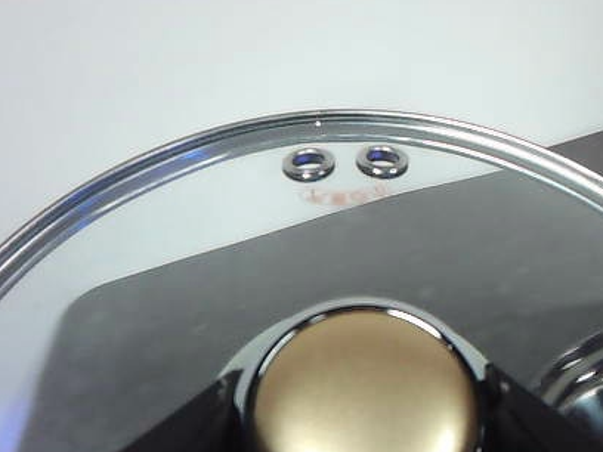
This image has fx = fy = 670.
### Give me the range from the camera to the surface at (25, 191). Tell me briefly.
The camera is separated from the surface at (25, 191) by 0.801 metres.

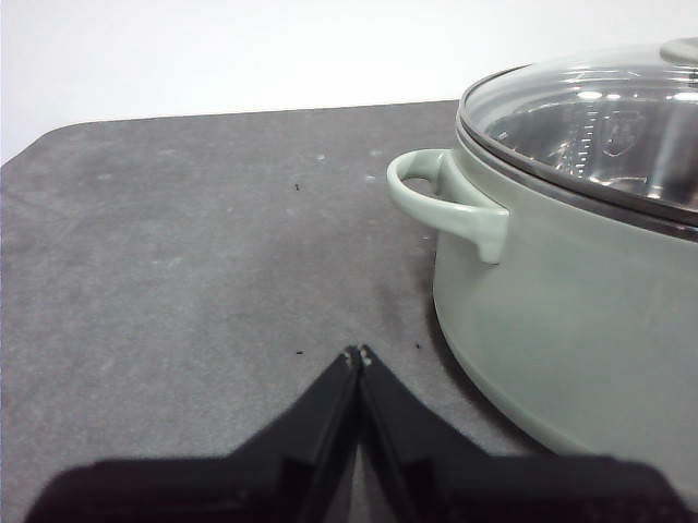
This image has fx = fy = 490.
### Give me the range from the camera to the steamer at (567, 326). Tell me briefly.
The camera is separated from the steamer at (567, 326) by 0.186 metres.

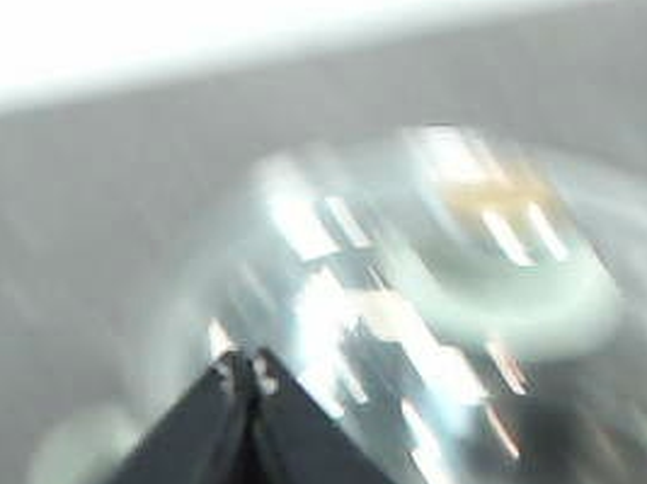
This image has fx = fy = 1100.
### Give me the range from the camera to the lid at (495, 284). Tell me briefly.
The camera is separated from the lid at (495, 284) by 0.333 metres.

